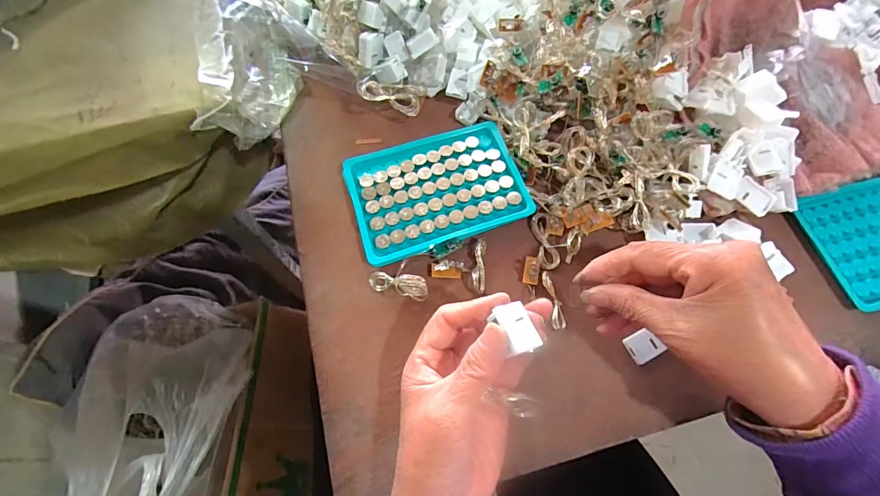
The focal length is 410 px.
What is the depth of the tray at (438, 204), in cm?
32.6
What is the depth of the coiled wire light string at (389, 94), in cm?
34.3
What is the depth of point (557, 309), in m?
0.289
